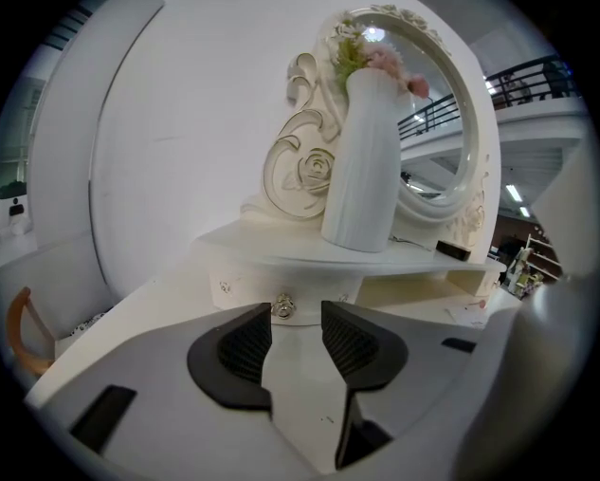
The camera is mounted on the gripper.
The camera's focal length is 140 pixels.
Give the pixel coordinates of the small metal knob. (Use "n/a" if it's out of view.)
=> (283, 307)
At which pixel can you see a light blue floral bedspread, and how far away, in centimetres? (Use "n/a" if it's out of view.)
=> n/a
